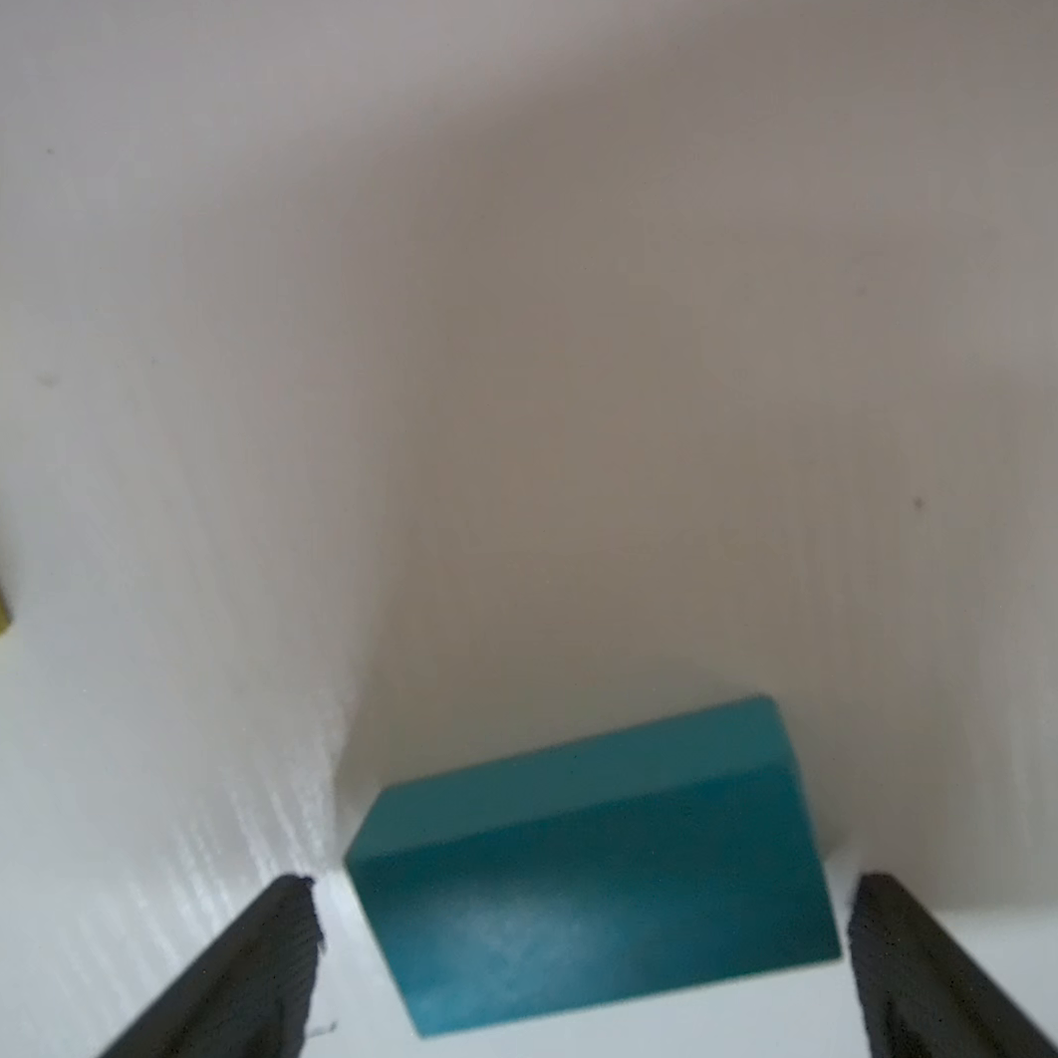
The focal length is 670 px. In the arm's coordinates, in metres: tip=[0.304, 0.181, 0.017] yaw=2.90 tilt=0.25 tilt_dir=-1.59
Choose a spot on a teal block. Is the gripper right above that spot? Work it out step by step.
Teal block: at (592, 867)
Where the gripper would land: (574, 927)
Offset right in the image ≈ 0.003 m
Offset up in the image ≈ 0.014 m
Image right, in the arm's axes = (cos(yaw), sin(yaw)) = (cos(2.90), sin(2.90)) = (-0.971, 0.239)
Image up, in the arm's axes = (-sin(yaw), cos(yaw)) = (-0.239, -0.971)
Move = offset right × image right + offset up × image up = 0.003 × (-0.971, 0.239) + 0.014 × (-0.239, -0.971) = (-0.006, -0.013) m
New position = tip + move = (0.304, 0.181) + (-0.006, -0.013) = (0.298, 0.168) m
Distance to move = √((-0.006)² + (-0.013)²) = 0.014 m
Lined up (within 0.02 m)? 0.014 < 0.02, so yes
